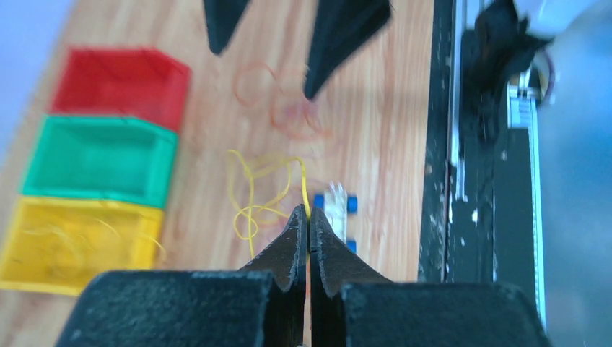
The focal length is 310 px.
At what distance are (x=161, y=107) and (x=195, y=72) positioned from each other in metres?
0.09

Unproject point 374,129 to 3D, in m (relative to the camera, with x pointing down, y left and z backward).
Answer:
(-0.077, -0.102, -0.506)

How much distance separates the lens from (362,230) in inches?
18.18

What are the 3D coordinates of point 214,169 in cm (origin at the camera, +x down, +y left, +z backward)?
(-1.1, 15.6, -50.3)

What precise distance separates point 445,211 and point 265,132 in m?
0.31

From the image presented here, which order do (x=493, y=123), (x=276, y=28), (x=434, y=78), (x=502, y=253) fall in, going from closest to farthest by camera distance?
1. (x=502, y=253)
2. (x=493, y=123)
3. (x=434, y=78)
4. (x=276, y=28)

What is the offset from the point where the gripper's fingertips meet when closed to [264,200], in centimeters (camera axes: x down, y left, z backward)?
(2.0, 7.1, -33.4)

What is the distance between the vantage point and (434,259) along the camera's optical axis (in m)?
0.45

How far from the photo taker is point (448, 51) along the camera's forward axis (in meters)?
0.54

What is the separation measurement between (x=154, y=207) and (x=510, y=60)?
0.53m

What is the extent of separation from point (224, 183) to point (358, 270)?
444mm

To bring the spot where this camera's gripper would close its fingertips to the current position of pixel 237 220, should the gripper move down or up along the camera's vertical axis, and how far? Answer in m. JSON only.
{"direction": "down", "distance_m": 0.049}

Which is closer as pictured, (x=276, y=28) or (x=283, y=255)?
(x=283, y=255)

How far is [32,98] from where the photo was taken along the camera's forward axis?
1.842 feet

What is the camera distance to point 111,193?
0.42 metres

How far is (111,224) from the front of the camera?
485 mm

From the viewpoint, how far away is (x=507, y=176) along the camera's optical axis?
0.46m

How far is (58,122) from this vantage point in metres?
0.46

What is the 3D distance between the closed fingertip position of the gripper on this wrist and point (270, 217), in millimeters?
335

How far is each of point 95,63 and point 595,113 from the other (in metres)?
0.81

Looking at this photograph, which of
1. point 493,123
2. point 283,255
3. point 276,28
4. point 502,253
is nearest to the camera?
point 283,255

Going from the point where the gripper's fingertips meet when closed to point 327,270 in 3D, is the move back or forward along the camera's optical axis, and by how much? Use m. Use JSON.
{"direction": "back", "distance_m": 0.072}

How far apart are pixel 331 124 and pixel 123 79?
0.38 meters

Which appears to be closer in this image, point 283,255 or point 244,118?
point 283,255

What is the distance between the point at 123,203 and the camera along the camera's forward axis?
0.42 meters

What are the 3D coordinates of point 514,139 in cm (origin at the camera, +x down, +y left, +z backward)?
(-5.6, -31.3, -47.7)

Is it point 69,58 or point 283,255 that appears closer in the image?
point 283,255
